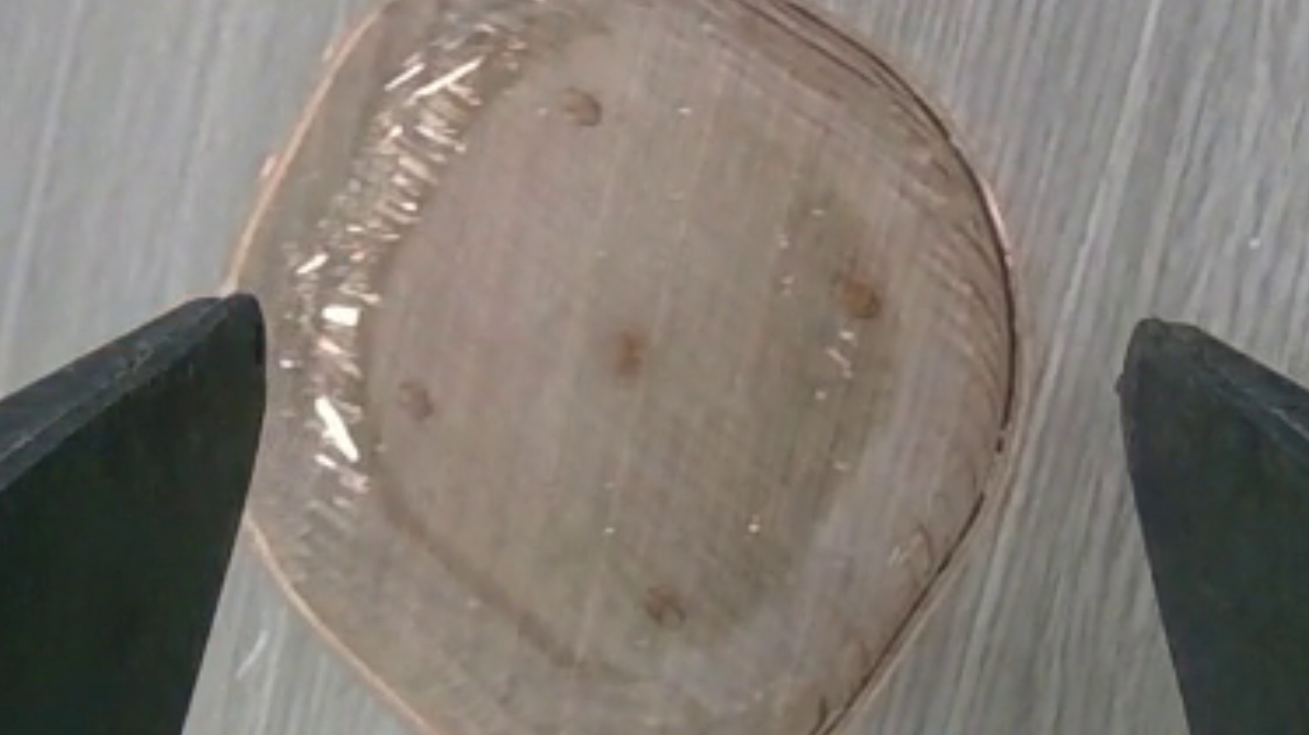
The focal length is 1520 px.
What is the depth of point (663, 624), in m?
0.27
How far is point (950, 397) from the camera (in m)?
0.25
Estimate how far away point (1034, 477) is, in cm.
24.2
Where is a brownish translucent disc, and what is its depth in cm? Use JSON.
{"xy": [624, 274], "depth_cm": 27.4}
